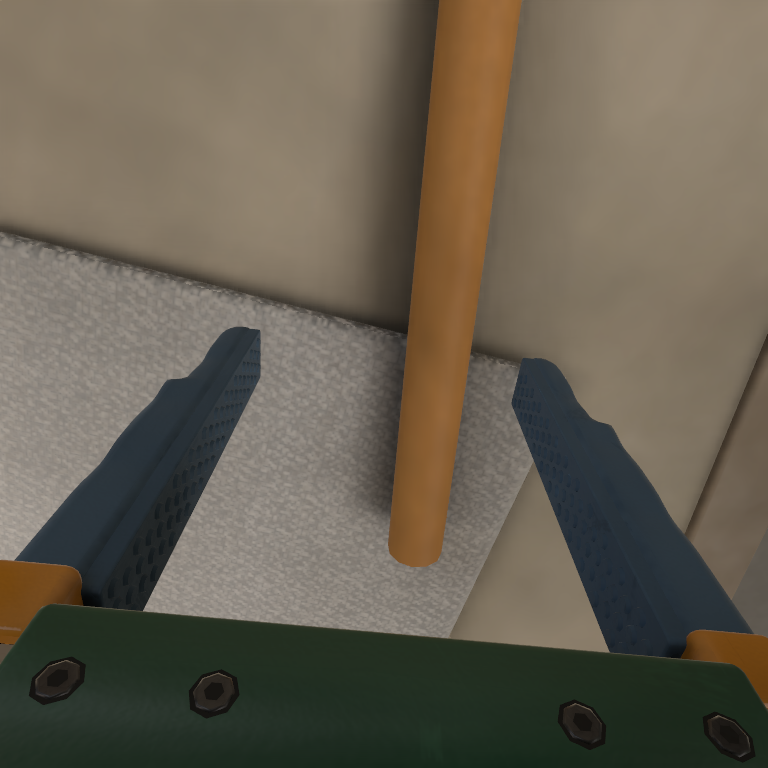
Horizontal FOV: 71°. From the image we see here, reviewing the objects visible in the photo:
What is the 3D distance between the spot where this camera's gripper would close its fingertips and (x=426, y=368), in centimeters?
4.3

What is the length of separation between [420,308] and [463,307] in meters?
0.02

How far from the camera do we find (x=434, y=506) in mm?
233

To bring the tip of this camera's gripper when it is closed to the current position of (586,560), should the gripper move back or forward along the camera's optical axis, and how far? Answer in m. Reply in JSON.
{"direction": "back", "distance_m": 0.062}

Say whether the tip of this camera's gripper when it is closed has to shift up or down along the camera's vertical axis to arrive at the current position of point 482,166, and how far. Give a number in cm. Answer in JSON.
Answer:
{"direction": "up", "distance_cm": 6.8}

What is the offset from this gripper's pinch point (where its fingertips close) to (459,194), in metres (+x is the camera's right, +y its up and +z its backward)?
(0.024, 0.059, -0.013)

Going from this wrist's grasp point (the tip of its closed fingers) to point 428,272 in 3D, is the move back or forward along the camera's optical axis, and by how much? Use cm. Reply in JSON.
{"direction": "forward", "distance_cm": 2.7}

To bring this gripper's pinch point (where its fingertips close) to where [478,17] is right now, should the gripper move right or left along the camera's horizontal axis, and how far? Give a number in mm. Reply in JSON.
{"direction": "right", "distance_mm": 27}

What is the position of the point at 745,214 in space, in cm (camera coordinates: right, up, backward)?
(14.5, 6.8, -21.4)

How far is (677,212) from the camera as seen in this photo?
0.21 m

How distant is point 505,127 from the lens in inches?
7.91

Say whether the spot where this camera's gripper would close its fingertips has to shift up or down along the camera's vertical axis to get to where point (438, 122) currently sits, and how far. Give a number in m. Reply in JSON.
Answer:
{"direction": "up", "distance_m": 0.082}

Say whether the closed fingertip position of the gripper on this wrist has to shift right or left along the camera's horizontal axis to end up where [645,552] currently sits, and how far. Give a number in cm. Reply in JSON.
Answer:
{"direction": "right", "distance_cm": 4.3}

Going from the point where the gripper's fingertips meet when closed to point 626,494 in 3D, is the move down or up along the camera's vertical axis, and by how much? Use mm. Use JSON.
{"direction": "down", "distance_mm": 27}

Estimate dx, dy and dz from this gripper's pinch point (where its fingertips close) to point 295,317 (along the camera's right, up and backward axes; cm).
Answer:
(-3.9, 2.3, -5.7)

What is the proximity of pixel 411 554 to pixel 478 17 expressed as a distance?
0.21 m

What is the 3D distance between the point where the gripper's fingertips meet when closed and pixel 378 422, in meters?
0.08

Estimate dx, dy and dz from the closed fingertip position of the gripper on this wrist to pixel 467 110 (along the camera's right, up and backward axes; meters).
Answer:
(0.025, 0.083, -0.003)

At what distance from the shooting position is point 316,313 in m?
0.23
